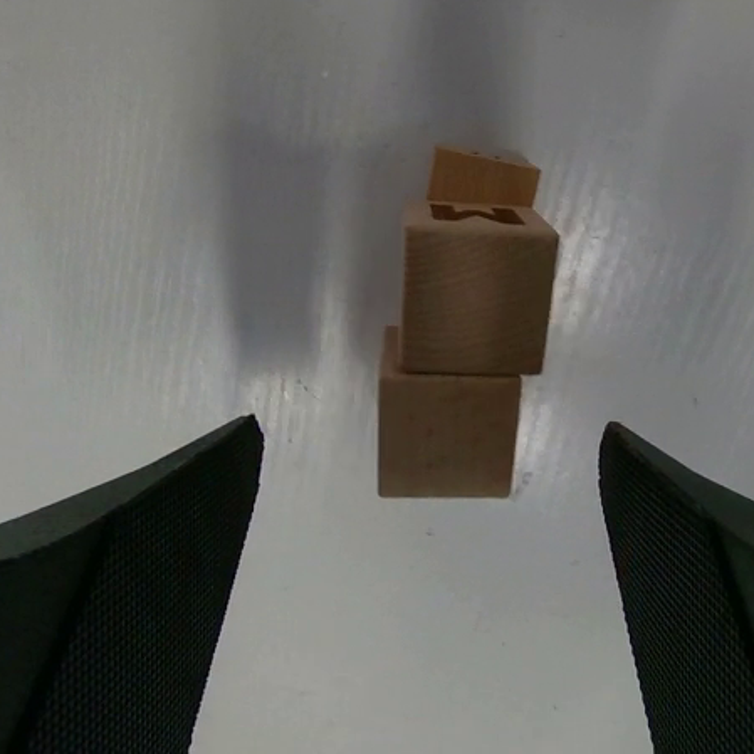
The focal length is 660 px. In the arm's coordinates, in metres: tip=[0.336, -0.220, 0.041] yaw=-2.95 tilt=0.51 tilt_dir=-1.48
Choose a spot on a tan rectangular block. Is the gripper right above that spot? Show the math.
Tan rectangular block: pixel (449, 427)
Going straight down, the gripper lands at: (426, 433)
Gap right in the picture ≈ 0.005 m
Gap up in the picture ≈ 0.006 m
Picture right, in the arm's axes = (cos(yaw), sin(yaw)) = (cos(-2.95), sin(-2.95)) = (-0.982, -0.190)
Picture up, in the arm's axes = (-sin(yaw), cos(yaw)) = (0.190, -0.982)
Move = gap right * picture right + gap up * picture up = 0.005 * (-0.982, -0.190) + 0.006 * (0.190, -0.982) = (-0.004, -0.007) m
Goal = tip + move = (0.336, -0.220) + (-0.004, -0.007) = (0.332, -0.227) m
Distance to move = sqrt((-0.004)^2 + (-0.007)^2) = 0.008 m
Lined up (within 0.02 m)? 0.008 < 0.02, so yes
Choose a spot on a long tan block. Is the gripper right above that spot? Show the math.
Long tan block: pixel (467, 175)
Going straight down, the gripper lands at: (426, 433)
Gap right in the picture ≈ 0.010 m
Gap up in the picture ≈ 0.055 m
Picture right, in the arm's axes = (cos(yaw), sin(yaw)) = (cos(-2.95), sin(-2.95)) = (-0.982, -0.190)
Picture up, in the arm's axes = (-sin(yaw), cos(yaw)) = (0.190, -0.982)
Move = gap right * picture right + gap up * picture up = 0.010 * (-0.982, -0.190) + 0.055 * (0.190, -0.982) = (0.001, -0.056) m
Goal = tip + move = (0.336, -0.220) + (0.001, -0.056) = (0.337, -0.276) m
Distance to move = sqrt(0.001^2 + (-0.056)^2) = 0.056 m
Lined up (within 0.02 m)? 0.056 >= 0.02, so no
